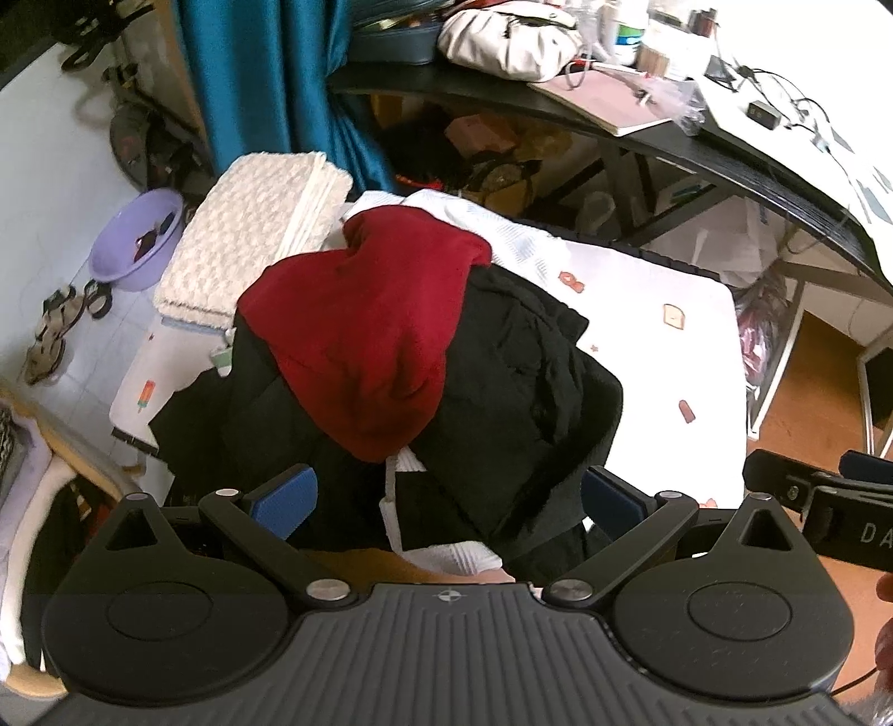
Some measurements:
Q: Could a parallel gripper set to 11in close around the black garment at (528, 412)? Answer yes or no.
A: Yes.
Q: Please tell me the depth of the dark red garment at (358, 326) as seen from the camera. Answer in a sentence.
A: The dark red garment at (358, 326) has a depth from the camera of 15.6in.
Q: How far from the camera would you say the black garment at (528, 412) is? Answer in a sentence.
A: The black garment at (528, 412) sits 17.3in from the camera.
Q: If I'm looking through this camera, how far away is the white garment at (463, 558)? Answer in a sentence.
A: The white garment at (463, 558) lies at roughly 15.1in from the camera.
